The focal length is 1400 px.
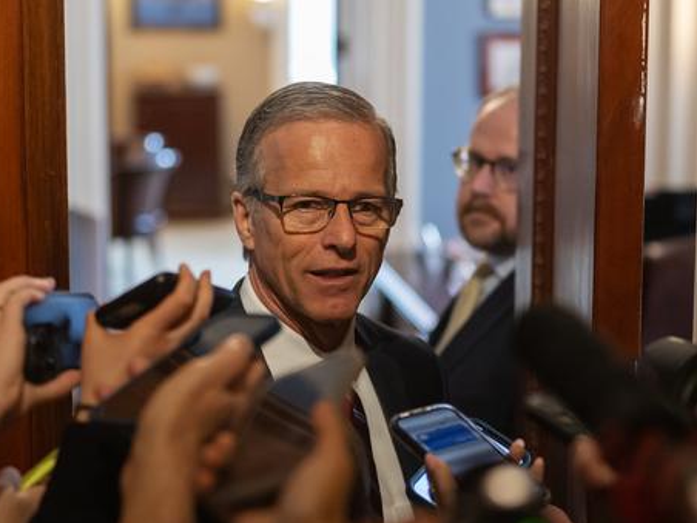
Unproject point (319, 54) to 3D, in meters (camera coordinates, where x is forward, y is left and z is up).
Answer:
(8.77, 0.18, 1.29)

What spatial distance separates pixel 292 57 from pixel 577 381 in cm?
869

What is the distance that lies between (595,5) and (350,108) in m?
0.33

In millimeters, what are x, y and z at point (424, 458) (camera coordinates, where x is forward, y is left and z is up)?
(1486, -81, -209)

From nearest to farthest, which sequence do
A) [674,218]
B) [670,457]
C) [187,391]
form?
1. [670,457]
2. [187,391]
3. [674,218]

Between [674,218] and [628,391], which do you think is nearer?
[628,391]

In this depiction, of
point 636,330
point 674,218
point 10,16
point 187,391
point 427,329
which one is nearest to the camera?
point 187,391

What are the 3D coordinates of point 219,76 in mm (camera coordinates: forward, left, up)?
(13924, 1281, 1840)

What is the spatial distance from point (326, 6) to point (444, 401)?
721 centimetres

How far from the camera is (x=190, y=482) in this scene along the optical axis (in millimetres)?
943

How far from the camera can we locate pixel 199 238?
11687mm

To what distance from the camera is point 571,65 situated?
6.25 feet

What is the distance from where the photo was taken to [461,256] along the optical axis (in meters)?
5.17

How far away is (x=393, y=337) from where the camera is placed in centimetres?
193

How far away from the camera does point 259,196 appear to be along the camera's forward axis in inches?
70.4

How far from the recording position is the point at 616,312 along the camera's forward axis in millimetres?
1862

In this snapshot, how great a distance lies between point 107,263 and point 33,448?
3.63 metres

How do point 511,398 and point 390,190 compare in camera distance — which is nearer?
point 390,190

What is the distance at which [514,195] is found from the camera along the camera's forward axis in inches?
115

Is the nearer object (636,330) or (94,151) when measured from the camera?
(636,330)

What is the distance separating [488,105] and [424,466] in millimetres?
1592

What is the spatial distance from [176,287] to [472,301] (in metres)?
1.67

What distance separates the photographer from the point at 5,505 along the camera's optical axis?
3.79ft
